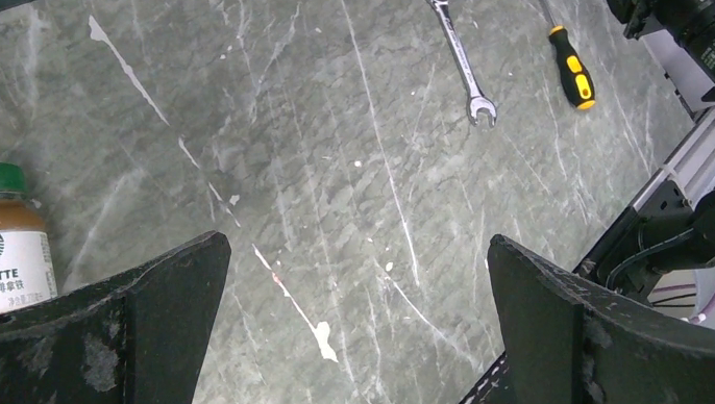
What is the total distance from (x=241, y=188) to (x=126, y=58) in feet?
0.43

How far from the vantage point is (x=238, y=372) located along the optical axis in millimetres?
334

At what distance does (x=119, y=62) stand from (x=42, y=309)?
31.4 centimetres

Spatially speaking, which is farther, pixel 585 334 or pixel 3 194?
pixel 3 194

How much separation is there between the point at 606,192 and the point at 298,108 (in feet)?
1.22

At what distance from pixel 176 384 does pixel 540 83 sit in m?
0.51

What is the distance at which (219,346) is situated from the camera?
33.4 cm

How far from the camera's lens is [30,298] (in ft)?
0.85

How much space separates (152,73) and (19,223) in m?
0.15

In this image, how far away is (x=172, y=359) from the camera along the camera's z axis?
11.2cm

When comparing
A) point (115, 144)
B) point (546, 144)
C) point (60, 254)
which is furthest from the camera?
point (546, 144)

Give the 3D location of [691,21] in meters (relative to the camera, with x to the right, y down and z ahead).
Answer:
(0.314, -0.169, 0.400)

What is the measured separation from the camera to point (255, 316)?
0.35m

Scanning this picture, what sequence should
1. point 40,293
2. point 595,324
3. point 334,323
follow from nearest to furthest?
point 595,324 < point 40,293 < point 334,323

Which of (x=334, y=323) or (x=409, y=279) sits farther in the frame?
(x=409, y=279)

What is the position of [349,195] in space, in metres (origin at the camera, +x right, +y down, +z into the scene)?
(-0.006, -0.006, 0.395)

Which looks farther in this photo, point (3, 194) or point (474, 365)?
point (474, 365)

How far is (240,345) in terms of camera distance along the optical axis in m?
0.34

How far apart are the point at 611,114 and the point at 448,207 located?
28.6cm

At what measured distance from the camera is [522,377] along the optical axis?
4.50 inches

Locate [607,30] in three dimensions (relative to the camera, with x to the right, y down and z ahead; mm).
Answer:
(336, -230, 580)

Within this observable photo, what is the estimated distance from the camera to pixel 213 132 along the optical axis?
0.36m

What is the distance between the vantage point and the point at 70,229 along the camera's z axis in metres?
0.31
